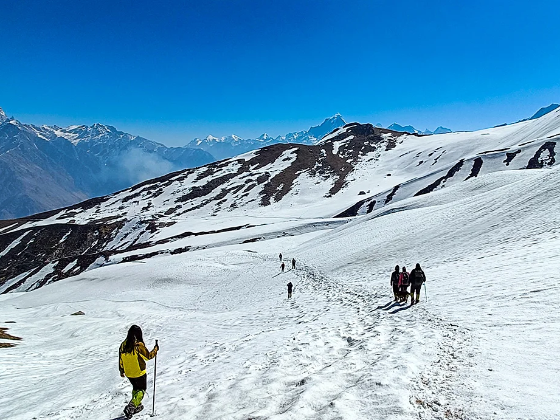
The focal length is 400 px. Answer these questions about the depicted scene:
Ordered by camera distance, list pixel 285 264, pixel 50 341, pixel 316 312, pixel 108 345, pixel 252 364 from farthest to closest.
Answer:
pixel 285 264
pixel 50 341
pixel 108 345
pixel 316 312
pixel 252 364

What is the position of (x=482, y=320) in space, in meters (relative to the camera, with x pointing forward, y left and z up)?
(12.12, -6.45, -3.52)

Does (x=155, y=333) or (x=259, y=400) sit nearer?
(x=259, y=400)

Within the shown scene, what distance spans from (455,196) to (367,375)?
5188cm

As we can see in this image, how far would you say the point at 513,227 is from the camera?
2724 cm

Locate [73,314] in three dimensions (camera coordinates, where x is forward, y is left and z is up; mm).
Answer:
(40315, 20012, -10230)

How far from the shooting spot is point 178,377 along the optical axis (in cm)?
1232

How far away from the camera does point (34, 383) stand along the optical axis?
15410 mm

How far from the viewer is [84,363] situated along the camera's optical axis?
19188 mm

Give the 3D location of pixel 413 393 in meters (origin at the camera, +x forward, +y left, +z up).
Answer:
(7.31, -2.54, -3.47)

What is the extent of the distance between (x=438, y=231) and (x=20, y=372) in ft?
101

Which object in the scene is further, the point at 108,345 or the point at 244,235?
the point at 244,235

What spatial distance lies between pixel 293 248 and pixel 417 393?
49.6m

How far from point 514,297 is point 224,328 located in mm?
14382

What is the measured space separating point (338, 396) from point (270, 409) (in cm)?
140

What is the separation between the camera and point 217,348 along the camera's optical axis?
1543cm

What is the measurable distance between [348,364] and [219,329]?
1326 cm

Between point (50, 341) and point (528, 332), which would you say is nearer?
point (528, 332)

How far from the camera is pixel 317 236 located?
6166cm

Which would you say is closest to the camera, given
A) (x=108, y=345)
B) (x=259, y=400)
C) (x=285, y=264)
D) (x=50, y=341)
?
(x=259, y=400)

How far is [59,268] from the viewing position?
81.9m

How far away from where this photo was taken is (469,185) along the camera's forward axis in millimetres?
56267

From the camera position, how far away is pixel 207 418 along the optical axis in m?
8.31
